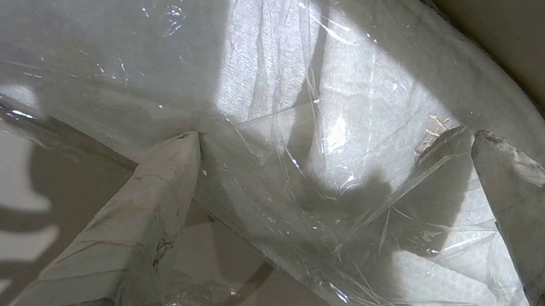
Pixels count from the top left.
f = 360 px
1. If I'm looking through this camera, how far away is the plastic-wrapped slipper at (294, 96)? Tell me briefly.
Measured from the camera, the plastic-wrapped slipper at (294, 96) is 137 millimeters away.
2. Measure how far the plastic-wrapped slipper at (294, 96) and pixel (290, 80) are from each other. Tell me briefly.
The distance from the plastic-wrapped slipper at (294, 96) to pixel (290, 80) is 6 millimeters.
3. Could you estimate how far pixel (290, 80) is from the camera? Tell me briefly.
From the viewpoint of this photo, pixel (290, 80) is 136 millimeters away.
